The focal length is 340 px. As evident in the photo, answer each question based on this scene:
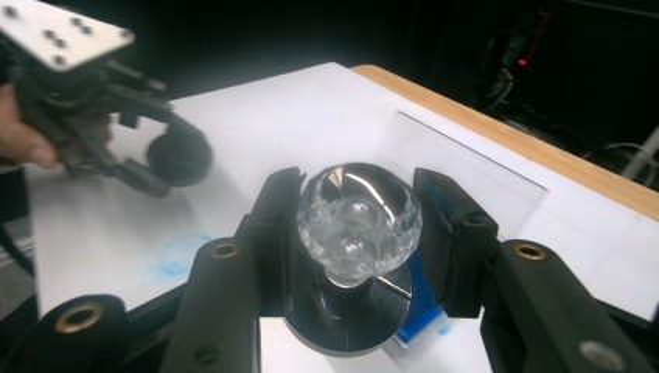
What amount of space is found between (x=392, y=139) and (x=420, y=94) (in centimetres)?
33.0

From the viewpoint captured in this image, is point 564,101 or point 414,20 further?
point 564,101

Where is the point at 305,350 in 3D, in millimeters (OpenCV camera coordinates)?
(-16, 110, 226)

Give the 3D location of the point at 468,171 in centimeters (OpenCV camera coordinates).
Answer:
(11.1, -1.2, 26.9)

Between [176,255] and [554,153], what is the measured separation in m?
0.49

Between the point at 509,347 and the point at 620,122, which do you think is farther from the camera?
the point at 620,122

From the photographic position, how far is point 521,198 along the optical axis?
24.3 cm

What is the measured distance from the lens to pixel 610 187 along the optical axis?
41.2 centimetres

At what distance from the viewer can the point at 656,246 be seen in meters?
0.32

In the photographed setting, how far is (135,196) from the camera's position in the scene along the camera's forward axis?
1.108 feet

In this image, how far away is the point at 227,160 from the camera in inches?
15.40

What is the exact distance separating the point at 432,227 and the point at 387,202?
1.4cm

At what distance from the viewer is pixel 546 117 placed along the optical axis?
1800mm

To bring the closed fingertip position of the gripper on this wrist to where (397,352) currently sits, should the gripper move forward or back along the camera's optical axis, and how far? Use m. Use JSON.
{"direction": "forward", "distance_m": 0.116}

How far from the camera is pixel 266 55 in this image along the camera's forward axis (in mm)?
1279

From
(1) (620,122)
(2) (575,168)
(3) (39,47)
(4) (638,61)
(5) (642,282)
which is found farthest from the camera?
(1) (620,122)

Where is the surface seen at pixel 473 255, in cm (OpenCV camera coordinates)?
(3.2, 1.6, 7.6)

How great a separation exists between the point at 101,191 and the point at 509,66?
6.551ft

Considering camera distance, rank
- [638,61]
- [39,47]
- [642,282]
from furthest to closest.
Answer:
[638,61] → [642,282] → [39,47]

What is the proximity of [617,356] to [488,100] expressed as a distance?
6.669ft

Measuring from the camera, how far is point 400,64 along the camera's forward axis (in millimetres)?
1537

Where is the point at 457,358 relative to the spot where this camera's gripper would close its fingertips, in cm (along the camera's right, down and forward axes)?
(7.8, 11.0, 11.5)

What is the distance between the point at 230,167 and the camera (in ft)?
1.26

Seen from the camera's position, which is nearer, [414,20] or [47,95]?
[47,95]

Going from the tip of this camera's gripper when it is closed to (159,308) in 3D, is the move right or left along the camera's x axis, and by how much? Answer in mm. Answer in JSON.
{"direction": "left", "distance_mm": 42}

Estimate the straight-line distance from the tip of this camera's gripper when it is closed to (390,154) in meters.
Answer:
0.21

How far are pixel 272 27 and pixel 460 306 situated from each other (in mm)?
1347
